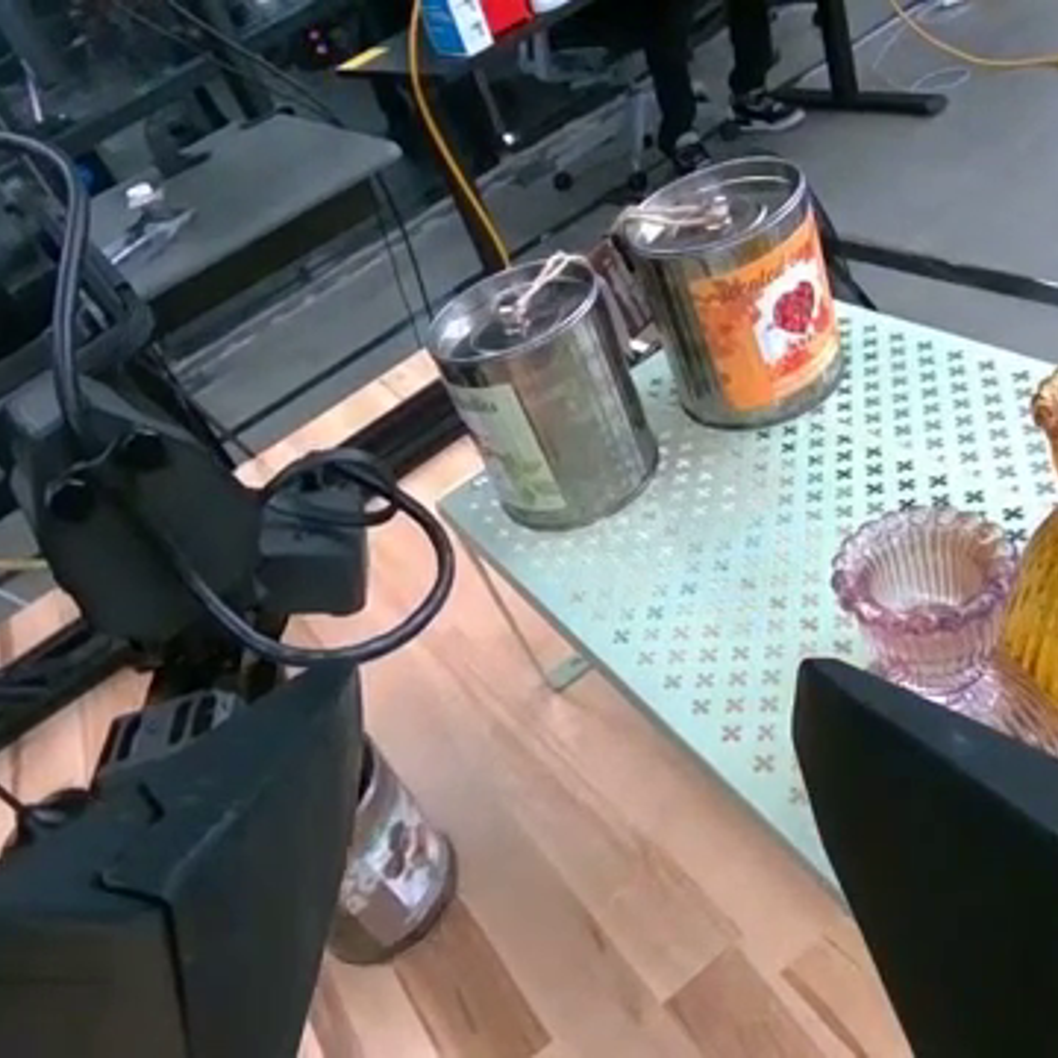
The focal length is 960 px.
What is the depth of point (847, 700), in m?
0.092
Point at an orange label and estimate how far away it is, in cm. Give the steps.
Position in the image: (765, 304)
Opposite edges: (706, 335), (829, 297)
Apparent span = sqrt((829 - 706)^2 + (335 - 297)^2) = 129 px
Actual span: about 5.5 cm
Distance = focal length * actual span / apparent span = 960 * 5.5 / 129 = 40.9 cm
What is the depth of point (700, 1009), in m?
0.378
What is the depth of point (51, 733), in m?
0.697
